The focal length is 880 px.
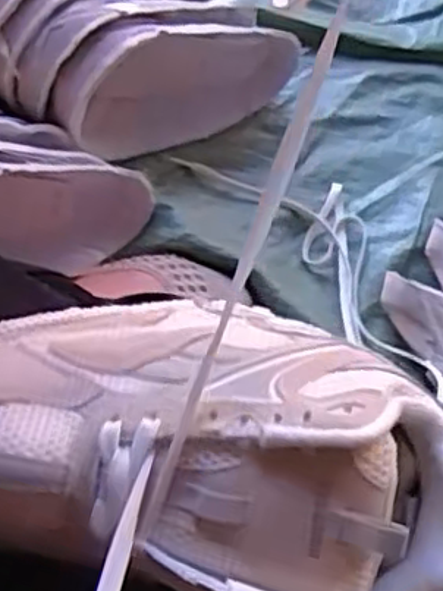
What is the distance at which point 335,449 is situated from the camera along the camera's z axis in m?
0.339

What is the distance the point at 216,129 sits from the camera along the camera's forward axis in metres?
0.895

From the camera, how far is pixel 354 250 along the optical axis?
86.9 centimetres

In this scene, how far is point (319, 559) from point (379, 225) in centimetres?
57.0

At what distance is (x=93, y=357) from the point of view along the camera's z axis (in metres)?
0.385

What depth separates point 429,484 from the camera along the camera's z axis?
1.251ft

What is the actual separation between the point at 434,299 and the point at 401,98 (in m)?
0.262

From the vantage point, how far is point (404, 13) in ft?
3.150

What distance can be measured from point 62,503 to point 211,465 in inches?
2.45

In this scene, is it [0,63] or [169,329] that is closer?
[169,329]

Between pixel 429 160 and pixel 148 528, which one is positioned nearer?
pixel 148 528

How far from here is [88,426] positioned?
35.7 centimetres

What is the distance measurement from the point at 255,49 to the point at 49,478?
23.95 inches

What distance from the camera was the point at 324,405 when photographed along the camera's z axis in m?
0.347

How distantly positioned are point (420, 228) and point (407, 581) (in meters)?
0.538

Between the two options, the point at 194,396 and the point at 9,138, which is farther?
the point at 9,138

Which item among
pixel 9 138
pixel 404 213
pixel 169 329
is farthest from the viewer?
pixel 404 213

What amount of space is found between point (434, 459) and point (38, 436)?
16.5 cm

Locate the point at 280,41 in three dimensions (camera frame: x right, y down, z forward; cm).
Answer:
(5.6, -24.5, 85.5)

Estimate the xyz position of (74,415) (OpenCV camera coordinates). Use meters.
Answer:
(-0.061, 0.050, 0.361)

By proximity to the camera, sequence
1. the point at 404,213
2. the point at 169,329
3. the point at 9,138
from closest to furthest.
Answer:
the point at 169,329, the point at 9,138, the point at 404,213

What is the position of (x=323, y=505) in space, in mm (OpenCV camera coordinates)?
(38, 79, 341)

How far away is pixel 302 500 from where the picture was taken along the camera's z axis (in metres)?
0.341
